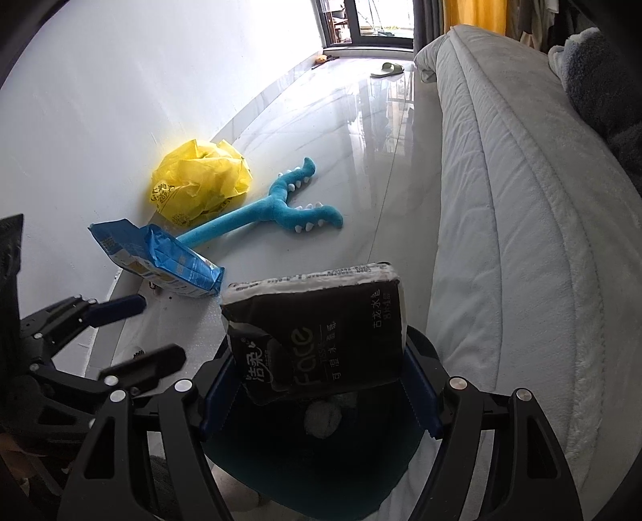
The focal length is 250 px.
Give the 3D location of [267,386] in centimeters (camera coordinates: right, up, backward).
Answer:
(-2.2, -4.9, -9.4)

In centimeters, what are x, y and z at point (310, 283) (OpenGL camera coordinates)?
(-0.3, -0.5, -8.9)

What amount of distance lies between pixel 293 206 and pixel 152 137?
21.86 inches

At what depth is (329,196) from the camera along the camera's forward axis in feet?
2.24

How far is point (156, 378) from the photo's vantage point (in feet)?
0.32

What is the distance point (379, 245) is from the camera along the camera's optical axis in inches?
23.01

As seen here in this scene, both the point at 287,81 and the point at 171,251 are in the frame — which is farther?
the point at 287,81

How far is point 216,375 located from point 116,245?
1.669ft

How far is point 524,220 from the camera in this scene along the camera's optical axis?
0.12 m

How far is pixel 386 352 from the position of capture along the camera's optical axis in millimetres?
95

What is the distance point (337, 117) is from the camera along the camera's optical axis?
887 mm

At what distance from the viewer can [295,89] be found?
1.12 meters

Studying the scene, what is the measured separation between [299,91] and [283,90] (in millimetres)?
125

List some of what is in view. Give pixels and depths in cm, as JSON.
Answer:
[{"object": "black tissue pack", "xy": [321, 341], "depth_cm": 9.1}, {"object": "quilted bed", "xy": [522, 225], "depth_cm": 12.2}]

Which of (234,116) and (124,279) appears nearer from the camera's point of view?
(124,279)

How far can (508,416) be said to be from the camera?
5.5 cm

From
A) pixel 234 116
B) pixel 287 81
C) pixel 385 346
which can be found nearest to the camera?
pixel 385 346

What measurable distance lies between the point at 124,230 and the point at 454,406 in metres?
0.49
